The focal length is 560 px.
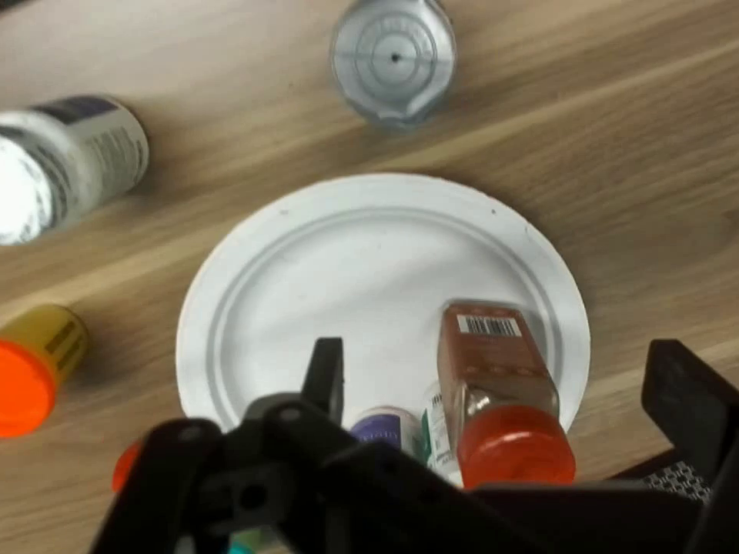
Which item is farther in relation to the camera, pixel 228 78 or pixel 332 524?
pixel 228 78

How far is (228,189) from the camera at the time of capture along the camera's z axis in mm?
283

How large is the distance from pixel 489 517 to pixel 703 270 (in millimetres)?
271

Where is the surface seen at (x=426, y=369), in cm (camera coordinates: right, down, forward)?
(3.3, 5.2, 31.8)

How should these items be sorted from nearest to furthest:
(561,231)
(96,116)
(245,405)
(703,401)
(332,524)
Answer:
(332,524)
(703,401)
(96,116)
(561,231)
(245,405)

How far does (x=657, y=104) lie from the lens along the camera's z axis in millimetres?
260

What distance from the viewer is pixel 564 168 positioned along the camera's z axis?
10.75 inches

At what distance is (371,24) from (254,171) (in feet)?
0.356

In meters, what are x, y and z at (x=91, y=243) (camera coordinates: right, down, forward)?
(-0.143, -0.017, 0.296)

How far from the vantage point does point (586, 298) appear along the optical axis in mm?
301

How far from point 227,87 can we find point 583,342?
0.216m

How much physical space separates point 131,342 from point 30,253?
6.8 centimetres

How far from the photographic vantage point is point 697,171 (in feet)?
0.891

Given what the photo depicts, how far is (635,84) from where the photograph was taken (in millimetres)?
256

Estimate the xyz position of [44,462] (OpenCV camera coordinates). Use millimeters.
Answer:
(-200, 115, 356)

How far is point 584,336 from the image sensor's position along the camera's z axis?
11.36 inches

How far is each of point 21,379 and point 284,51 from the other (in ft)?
0.637

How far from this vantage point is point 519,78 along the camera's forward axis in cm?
25.7

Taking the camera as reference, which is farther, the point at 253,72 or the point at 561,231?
the point at 561,231

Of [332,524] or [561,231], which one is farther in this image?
[561,231]

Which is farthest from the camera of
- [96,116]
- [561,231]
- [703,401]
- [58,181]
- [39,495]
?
[39,495]

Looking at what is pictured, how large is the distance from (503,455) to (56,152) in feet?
0.647

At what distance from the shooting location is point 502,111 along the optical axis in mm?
263
